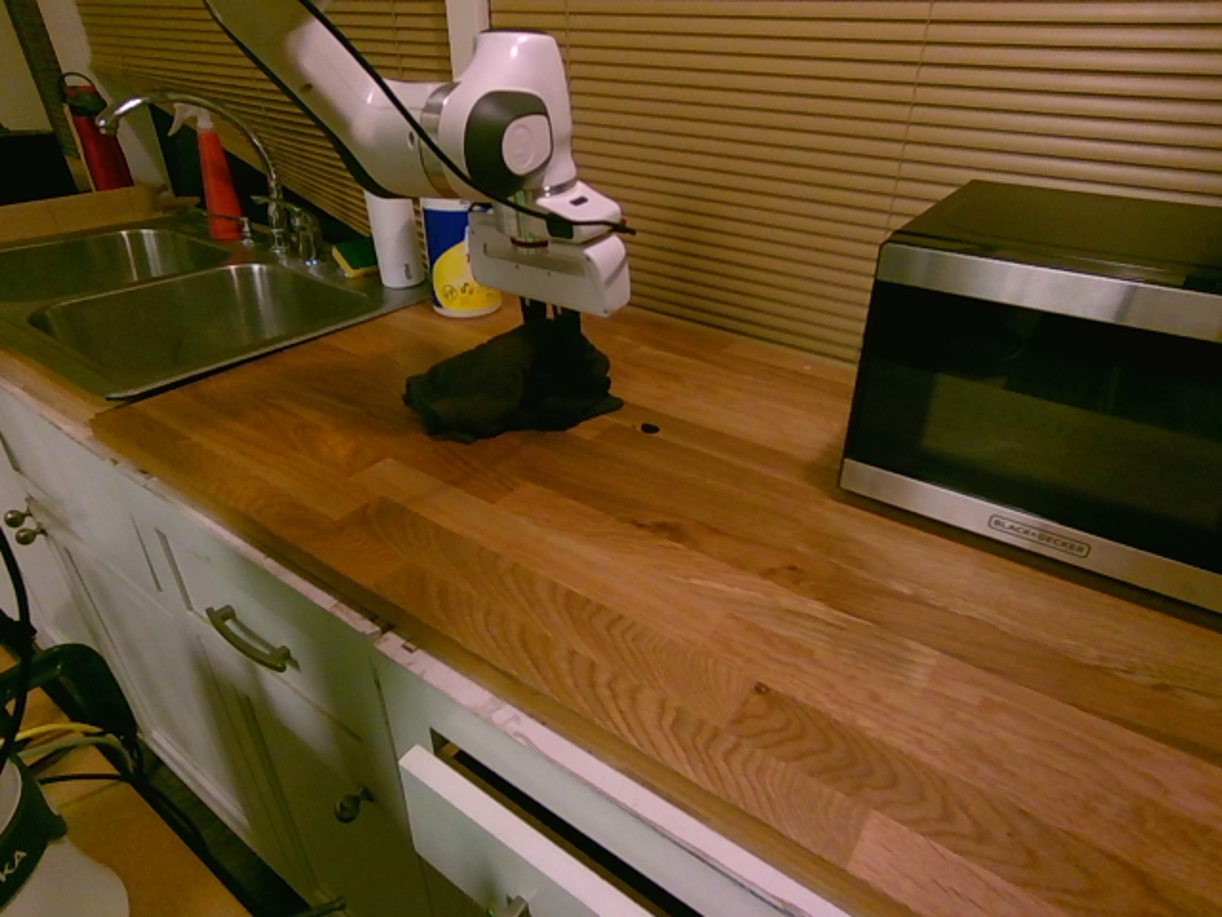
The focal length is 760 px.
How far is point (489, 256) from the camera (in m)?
0.810
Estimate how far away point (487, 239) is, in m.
0.798
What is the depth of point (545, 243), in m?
0.745
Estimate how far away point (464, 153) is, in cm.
60.0
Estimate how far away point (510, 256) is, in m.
0.793
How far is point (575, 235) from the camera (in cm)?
69.9
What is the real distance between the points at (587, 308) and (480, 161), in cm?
19.3
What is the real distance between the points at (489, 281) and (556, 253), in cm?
11.8
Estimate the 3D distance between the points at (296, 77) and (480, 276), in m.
0.298
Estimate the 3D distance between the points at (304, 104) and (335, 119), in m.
0.026
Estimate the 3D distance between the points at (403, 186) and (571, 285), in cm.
18.3
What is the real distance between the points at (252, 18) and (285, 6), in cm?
3.2
